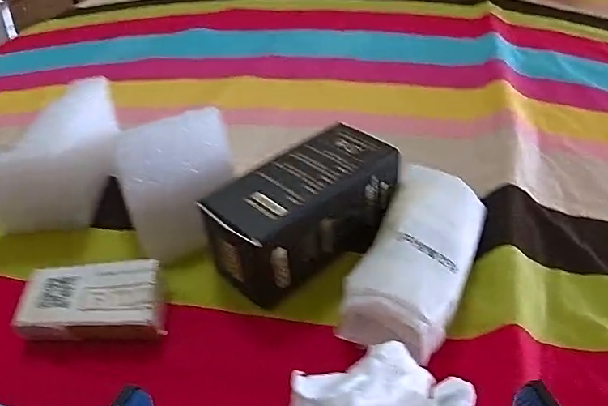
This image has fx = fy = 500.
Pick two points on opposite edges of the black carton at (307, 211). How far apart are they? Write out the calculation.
Actual span ≈ 5.1 cm
Edges: (274, 156), (336, 258)
Span in the image = sqrt((336 - 274)^2 + (258 - 156)^2) = 119 px
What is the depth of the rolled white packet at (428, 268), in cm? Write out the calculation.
Actual span ≈ 4.0 cm
Edges: (371, 246), (465, 283)
Span in the image = sqrt((465 - 371)^2 + (283 - 246)^2) = 101 px
Depth = focal length * actual span / span in the image = 500 * 4.0 / 101 = 19.8 cm
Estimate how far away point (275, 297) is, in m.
0.202
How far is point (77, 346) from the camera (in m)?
0.192
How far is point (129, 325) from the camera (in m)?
0.182
